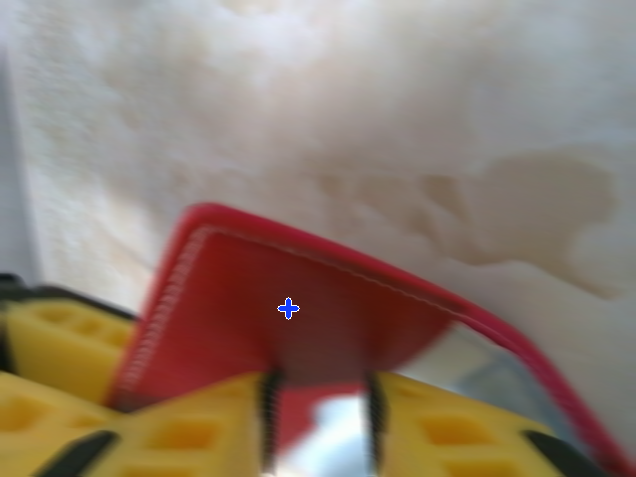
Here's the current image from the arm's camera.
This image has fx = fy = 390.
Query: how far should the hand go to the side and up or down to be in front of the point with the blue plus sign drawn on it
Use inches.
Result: 0.3 inches left / 1.0 inches up
